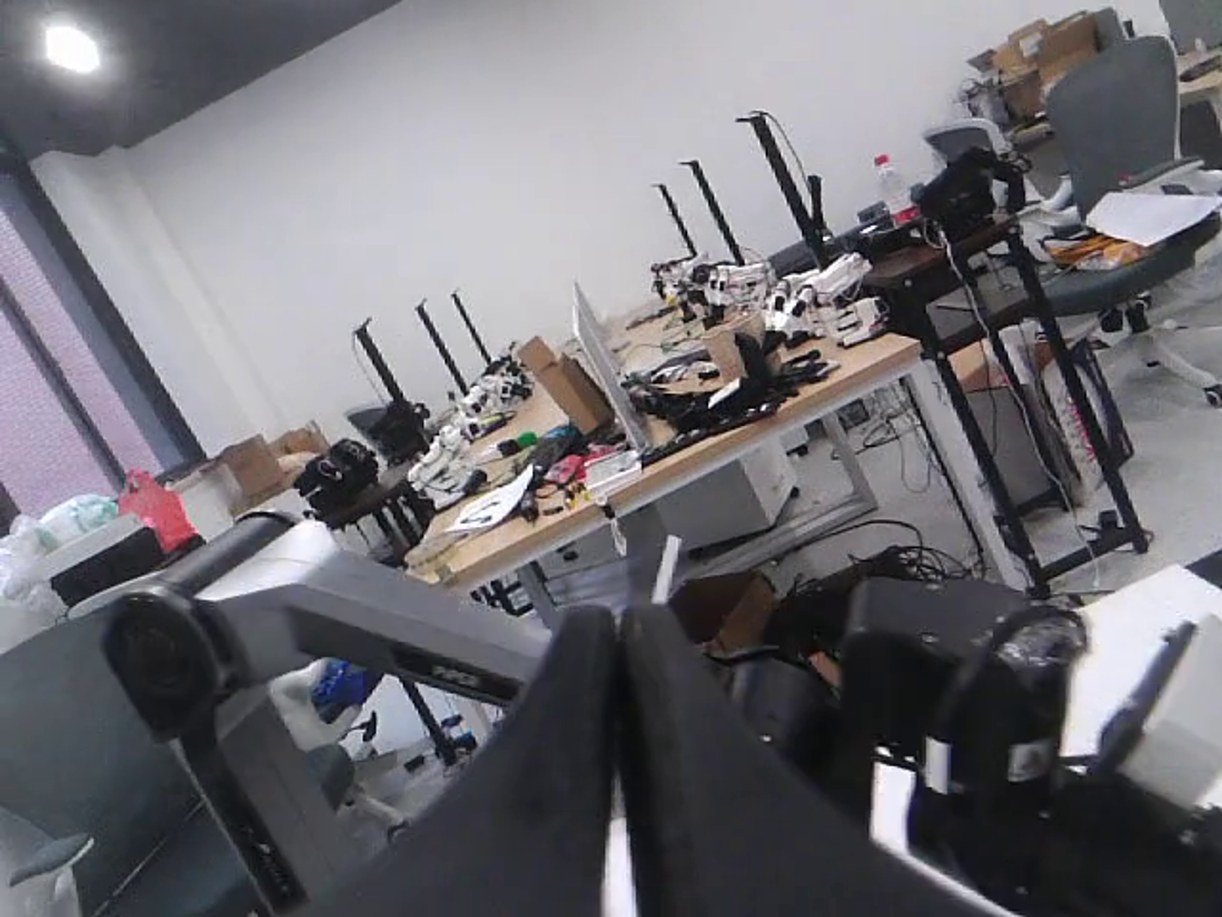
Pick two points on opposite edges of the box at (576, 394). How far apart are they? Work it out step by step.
Real size ≈ 28.2 cm
Edge pixels: (530, 341), (603, 425)
Apparent size = √((603 − 530)² + (425 − 341)²) = 111 px
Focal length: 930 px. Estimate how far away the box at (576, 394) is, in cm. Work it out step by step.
Distance = focal length × real size ÷ apparent size = 930 × 28.2 ÷ 111 = 236.3 cm
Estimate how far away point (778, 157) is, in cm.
216.3
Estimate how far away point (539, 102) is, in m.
4.948
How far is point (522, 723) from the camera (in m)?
0.088
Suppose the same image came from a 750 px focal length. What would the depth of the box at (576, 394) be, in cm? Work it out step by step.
Distance = focal length × real size ÷ apparent size = 750 × 28.2 ÷ 111 = 190.5 cm
